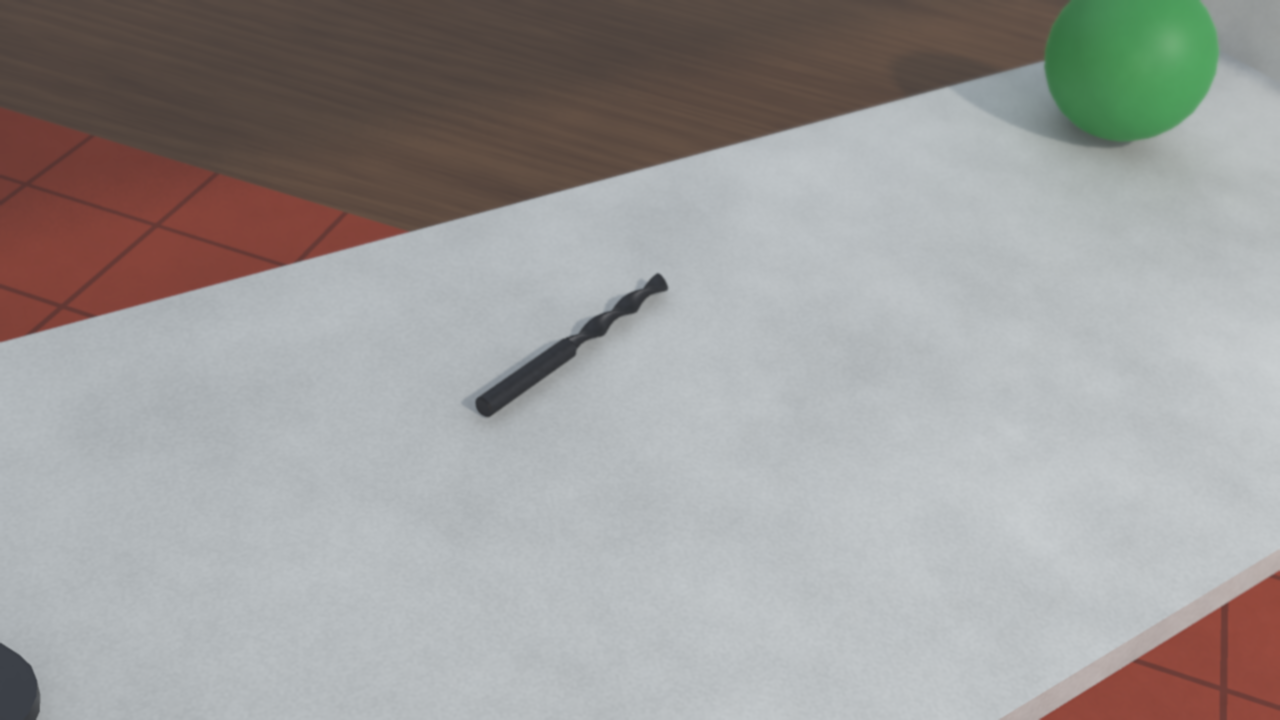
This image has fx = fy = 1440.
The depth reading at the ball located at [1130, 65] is fourteen inches.
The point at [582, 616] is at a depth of nine inches.
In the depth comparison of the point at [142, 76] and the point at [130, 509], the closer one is the point at [130, 509].
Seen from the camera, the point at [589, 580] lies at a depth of nine inches.
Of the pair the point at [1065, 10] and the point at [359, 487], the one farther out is the point at [1065, 10].
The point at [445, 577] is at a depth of nine inches.
